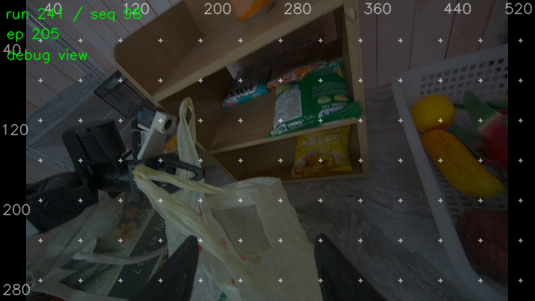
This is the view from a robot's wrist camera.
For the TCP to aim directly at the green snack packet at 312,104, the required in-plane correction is 9.0 centimetres to the right and 2.8 centimetres up.
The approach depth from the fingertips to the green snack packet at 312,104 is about 19.3 centimetres.
